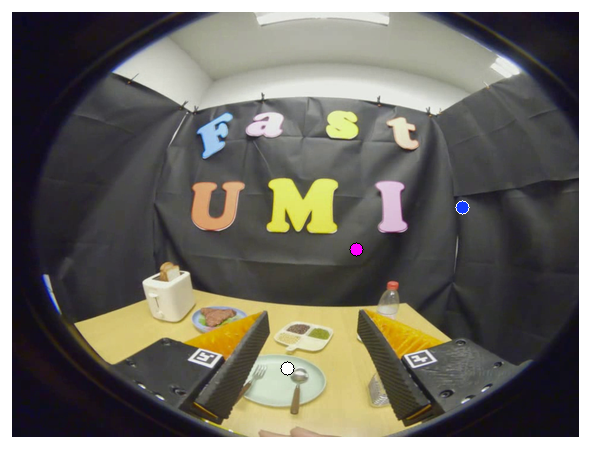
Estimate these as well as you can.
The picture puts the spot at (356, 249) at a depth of 90.2 centimetres.
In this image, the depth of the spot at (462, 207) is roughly 75.6 centimetres.
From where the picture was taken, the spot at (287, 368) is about 32.1 centimetres away.
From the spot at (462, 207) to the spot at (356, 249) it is 68.9 centimetres.
